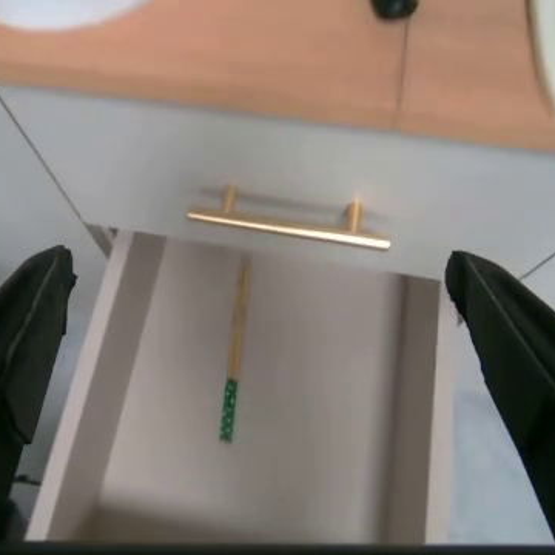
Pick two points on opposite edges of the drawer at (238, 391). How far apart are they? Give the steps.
Actual size ≈ 38.3 cm
Edges: (73, 385), (450, 400)
Size in the image = sqrt((450 - 73)^2 + (400 - 385)^2) = 377 px
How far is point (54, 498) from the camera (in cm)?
45.2
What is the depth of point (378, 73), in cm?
29.9
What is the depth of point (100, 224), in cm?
48.1
